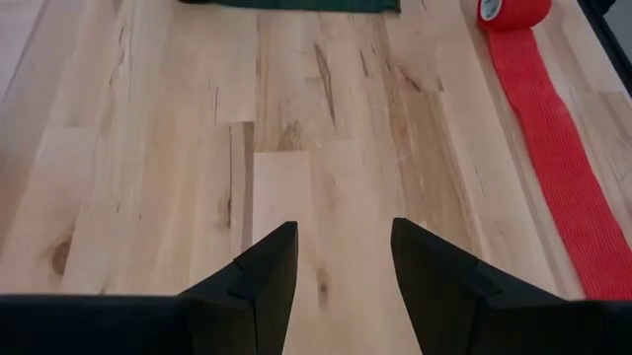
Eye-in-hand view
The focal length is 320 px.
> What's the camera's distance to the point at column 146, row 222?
Around 0.249m.
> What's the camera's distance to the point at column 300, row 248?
Around 0.245m.
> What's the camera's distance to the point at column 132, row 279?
Around 0.231m.
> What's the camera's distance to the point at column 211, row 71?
Around 0.310m.
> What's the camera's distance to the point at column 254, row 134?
Around 0.284m.
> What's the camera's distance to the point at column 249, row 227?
Around 0.250m.
